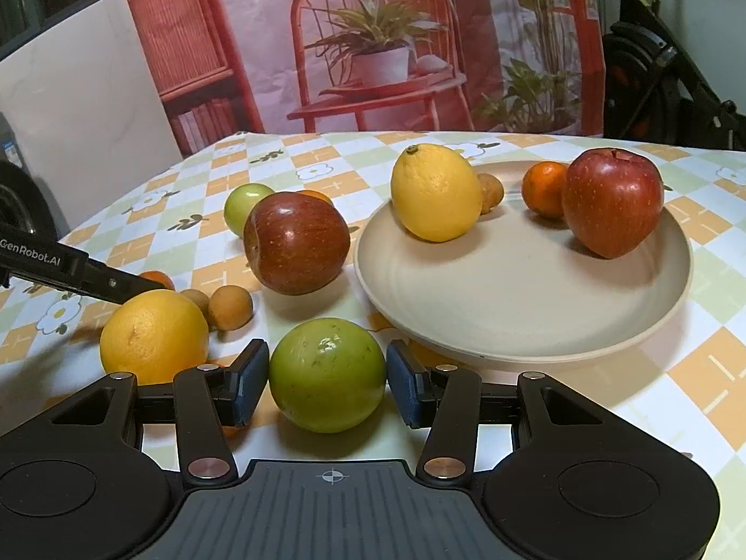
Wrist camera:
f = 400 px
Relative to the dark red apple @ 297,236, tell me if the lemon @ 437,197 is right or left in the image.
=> right
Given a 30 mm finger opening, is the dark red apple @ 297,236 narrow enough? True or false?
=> false
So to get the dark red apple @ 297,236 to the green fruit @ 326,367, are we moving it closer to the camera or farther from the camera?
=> closer
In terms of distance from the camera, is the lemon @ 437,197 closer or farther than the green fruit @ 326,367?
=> farther
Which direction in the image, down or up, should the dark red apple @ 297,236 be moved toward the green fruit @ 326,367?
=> down
